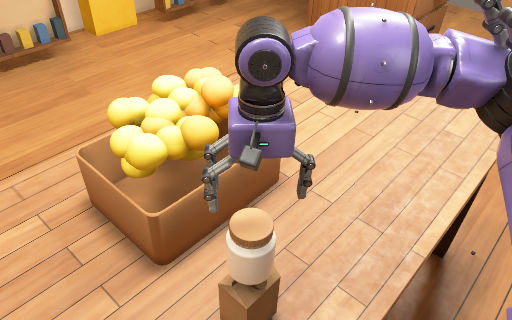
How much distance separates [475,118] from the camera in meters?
1.53

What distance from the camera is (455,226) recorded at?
6.285 ft

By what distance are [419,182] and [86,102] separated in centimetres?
269.4

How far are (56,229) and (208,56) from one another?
3034 millimetres

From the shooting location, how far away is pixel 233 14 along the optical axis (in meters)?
4.76

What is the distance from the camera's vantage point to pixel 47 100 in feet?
10.30

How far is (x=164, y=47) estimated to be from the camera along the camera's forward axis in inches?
156.42

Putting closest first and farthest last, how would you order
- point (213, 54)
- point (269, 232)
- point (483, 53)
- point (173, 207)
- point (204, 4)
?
point (483, 53), point (269, 232), point (173, 207), point (213, 54), point (204, 4)

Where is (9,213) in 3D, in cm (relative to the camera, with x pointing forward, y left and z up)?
(108.6, 67.1, -14.6)

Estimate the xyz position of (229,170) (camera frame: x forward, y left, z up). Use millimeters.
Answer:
(982, 65, -26)

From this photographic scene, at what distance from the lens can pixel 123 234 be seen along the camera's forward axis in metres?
1.04

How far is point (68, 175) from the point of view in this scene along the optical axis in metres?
1.21

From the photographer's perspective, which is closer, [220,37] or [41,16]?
[41,16]

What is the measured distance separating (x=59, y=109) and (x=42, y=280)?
7.987ft

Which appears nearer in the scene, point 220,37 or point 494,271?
point 494,271

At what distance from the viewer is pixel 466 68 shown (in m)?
0.47

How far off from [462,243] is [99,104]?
105.37 inches

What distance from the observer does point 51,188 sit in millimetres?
1166

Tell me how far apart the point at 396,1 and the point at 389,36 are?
3602 millimetres

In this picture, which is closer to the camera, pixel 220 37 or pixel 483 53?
pixel 483 53

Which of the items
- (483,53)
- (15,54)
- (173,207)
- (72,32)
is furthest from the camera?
(72,32)

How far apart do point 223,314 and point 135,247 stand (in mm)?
310

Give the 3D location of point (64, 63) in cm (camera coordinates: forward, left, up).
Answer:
(364.0, 174.8, 88.1)
